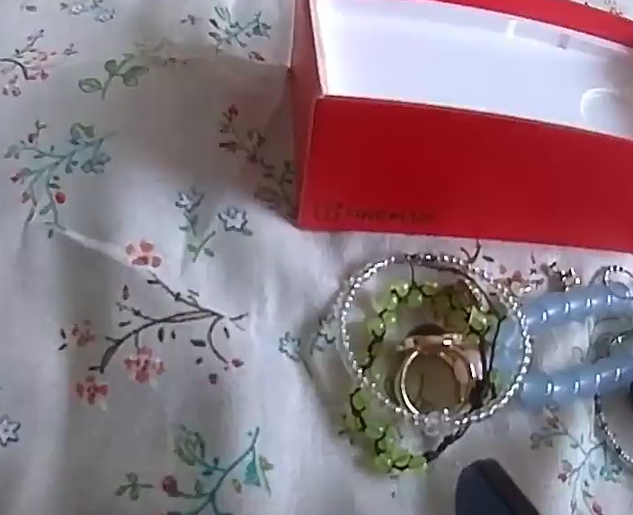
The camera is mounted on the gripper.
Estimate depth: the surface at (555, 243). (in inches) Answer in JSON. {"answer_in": 7.9}
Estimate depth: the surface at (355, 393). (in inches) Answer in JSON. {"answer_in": 6.5}
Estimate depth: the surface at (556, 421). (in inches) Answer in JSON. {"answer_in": 6.5}
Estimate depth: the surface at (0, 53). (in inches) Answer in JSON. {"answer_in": 8.7}
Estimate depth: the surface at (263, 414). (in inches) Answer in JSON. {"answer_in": 6.0}
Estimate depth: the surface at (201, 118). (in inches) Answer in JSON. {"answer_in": 8.1}
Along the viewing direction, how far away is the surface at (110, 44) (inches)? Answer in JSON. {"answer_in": 8.9}
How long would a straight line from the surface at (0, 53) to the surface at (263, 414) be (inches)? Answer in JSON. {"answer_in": 8.2}
